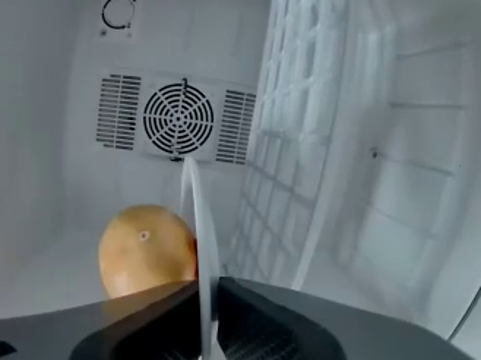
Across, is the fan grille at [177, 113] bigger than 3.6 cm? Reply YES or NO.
YES
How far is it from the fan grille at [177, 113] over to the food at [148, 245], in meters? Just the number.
0.169
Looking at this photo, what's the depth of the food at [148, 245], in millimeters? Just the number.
110
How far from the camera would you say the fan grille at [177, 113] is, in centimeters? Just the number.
24.3
